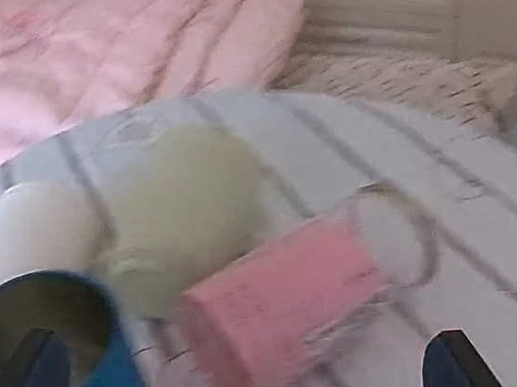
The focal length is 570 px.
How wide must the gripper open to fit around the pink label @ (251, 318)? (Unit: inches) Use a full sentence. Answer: The span of the pink label @ (251, 318) from edge to edge is 2.4 inches.
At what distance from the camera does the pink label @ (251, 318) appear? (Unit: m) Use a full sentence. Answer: The pink label @ (251, 318) sits 0.247 meters from the camera.
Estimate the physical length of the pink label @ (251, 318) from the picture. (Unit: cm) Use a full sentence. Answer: Along its longest axis, the pink label @ (251, 318) measures 10.0 centimeters.
